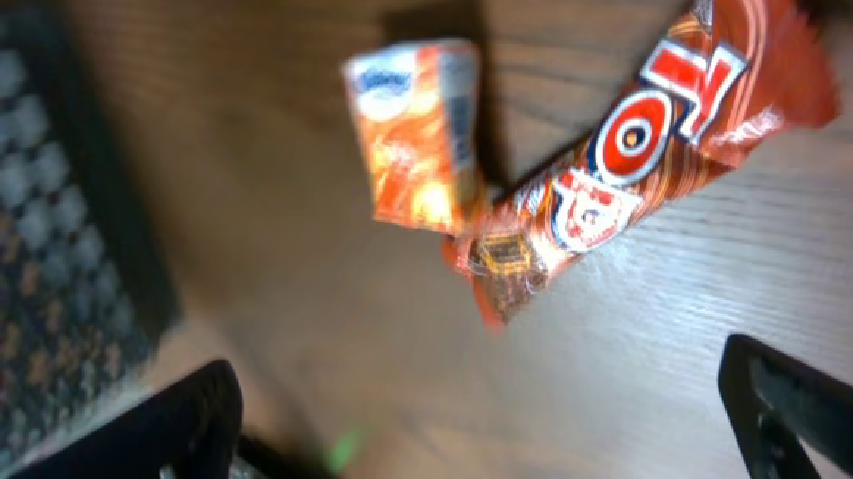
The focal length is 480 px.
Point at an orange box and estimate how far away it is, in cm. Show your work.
Position in the image: (413, 81)
Endpoints: (410, 44), (415, 227)
Size in pixels = sqrt((415 - 410)**2 + (227 - 44)**2) = 183 px
Real size ~ 7.4 cm
Distance = focal length * real size / size in pixels = 480 * 7.4 / 183 = 19.4 cm
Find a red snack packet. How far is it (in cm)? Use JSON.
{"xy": [731, 83], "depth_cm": 13.2}
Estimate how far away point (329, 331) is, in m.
0.348
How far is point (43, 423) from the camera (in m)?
0.386
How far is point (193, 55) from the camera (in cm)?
29.5
